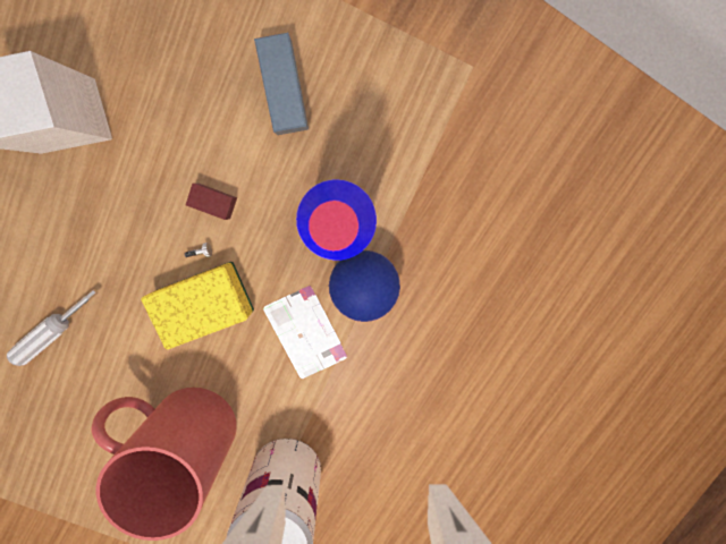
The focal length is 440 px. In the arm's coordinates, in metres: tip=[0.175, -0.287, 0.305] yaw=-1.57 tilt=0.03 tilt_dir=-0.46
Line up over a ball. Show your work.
Ball: pixel (364, 286)
Spot straight below the gripper: (353, 283)
Gap right in the image ≈ 0.009 m
Gap up in the image ≈ -0.002 m
Image right, in the arm's axes = (cos(yaw), sin(yaw)) = (cos(-1.57), sin(-1.57)) = (0.001, -1.000)
Image up, in the arm's axes = (-sin(yaw), cos(yaw)) = (1.000, 0.001)
Move = gap right × image right + gap up × image up = 0.009 × (0.001, -1.000) + (-0.002) × (1.000, 0.001) = (-0.002, -0.009) m
Target = tip + move = (0.175, -0.287) + (-0.002, -0.009) = (0.173, -0.296) m
Distance to move = √((-0.002)² + (-0.009)²) = 0.009 m
Lined up before moving (within 0.02 m)? 0.009 < 0.02, so yes
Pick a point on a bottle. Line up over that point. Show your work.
Bottle: pixel (336, 220)
Spot straight below the gripper: (353, 283)
Gap right in the image ≈ -0.011 m
Gap up in the image ≈ 0.061 m
Image right, in the arm's axes = (cos(yaw), sin(yaw)) = (cos(-1.57), sin(-1.57)) = (0.001, -1.000)
Image up, in the arm's axes = (-sin(yaw), cos(yaw)) = (1.000, 0.001)
Move = gap right × image right + gap up × image up = -0.011 × (0.001, -1.000) + 0.061 × (1.000, 0.001) = (0.061, 0.011) m
Target = tip + move = (0.175, -0.287) + (0.061, 0.011) = (0.236, -0.276) m
Distance to move = √(0.061² + 0.011²) = 0.062 m
Lined up before moving (within 0.02 m)? 0.062 ≥ 0.02, so no
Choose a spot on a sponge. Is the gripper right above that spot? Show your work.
Sponge: pixel (199, 305)
Spot straight below the gripper: (353, 283)
Gap right in the image ≈ -0.145 m
Gap up in the image ≈ -0.027 m
Image right, in the arm's axes = (cos(yaw), sin(yaw)) = (cos(-1.57), sin(-1.57)) = (0.001, -1.000)
Image up, in the arm's axes = (-sin(yaw), cos(yaw)) = (1.000, 0.001)
Move = gap right × image right + gap up × image up = -0.145 × (0.001, -1.000) + (-0.027) × (1.000, 0.001) = (-0.027, 0.145) m
Target = tip + move = (0.175, -0.287) + (-0.027, 0.145) = (0.148, -0.142) m
Distance to move = √((-0.027)² + 0.145²) = 0.147 m
Lined up (within 0.02 m)? 0.147 ≥ 0.02, so no
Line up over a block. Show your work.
Block: pixel (211, 201)
Spot straight below the gripper: (353, 283)
Gap right in the image ≈ -0.132 m
Gap up in the image ≈ 0.069 m
Image right, in the arm's axes = (cos(yaw), sin(yaw)) = (cos(-1.57), sin(-1.57)) = (0.001, -1.000)
Image up, in the arm's axes = (-sin(yaw), cos(yaw)) = (1.000, 0.001)
Move = gap right × image right + gap up × image up = -0.132 × (0.001, -1.000) + 0.069 × (1.000, 0.001) = (0.069, 0.132) m
Target = tip + move = (0.175, -0.287) + (0.069, 0.132) = (0.244, -0.155) m
Distance to move = √(0.069² + 0.132²) = 0.149 m
Lined up before moving (within 0.02 m)? 0.149 ≥ 0.02, so no
